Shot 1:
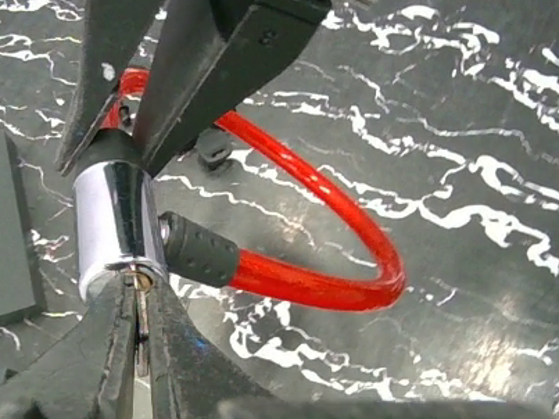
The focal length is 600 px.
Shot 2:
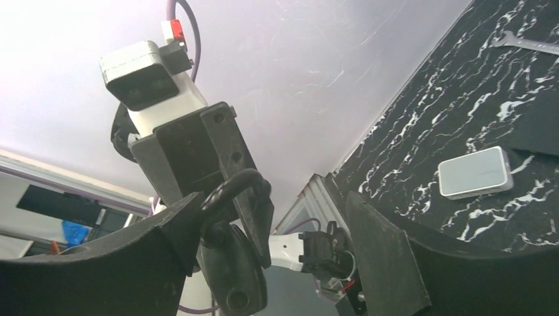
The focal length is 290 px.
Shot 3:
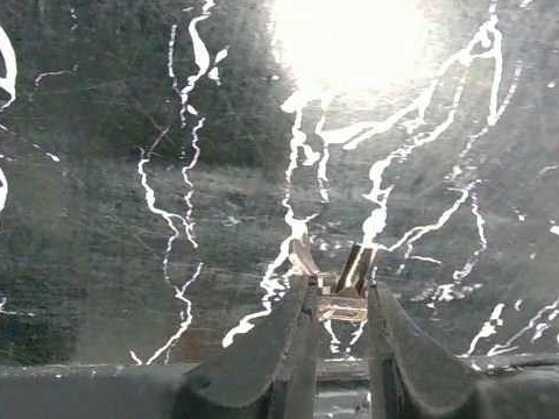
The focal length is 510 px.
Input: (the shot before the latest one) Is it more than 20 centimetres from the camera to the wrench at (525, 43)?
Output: Yes.
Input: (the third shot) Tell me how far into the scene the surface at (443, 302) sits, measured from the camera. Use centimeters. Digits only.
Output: 24.8
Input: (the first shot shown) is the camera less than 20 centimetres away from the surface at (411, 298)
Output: No.
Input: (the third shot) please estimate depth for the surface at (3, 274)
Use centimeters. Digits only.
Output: 19.3
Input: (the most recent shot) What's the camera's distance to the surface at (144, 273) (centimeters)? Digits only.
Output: 20.4
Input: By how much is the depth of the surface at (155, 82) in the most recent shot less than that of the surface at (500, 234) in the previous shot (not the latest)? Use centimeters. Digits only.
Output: 27.0
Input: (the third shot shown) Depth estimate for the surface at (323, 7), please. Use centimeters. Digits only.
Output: 15.3
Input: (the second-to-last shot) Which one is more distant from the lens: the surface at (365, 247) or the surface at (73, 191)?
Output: surface at (73, 191)
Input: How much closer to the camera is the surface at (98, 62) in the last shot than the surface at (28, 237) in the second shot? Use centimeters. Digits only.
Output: 225.3
